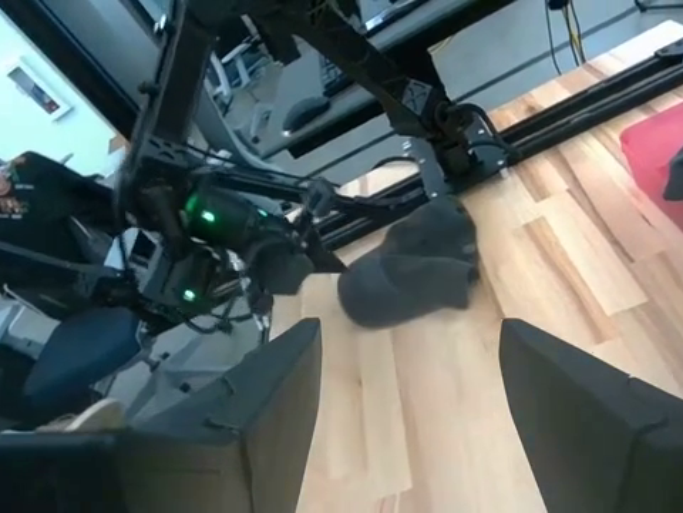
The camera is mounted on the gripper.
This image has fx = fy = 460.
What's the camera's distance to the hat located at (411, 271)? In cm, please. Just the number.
58
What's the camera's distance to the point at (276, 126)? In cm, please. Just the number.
114
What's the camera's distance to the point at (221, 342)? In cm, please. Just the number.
220
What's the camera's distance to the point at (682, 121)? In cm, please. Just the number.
49
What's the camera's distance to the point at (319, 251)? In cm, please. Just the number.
57
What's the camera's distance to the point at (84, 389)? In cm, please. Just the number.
165
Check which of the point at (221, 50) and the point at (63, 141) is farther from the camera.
point at (63, 141)
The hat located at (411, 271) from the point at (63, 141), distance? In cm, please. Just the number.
546
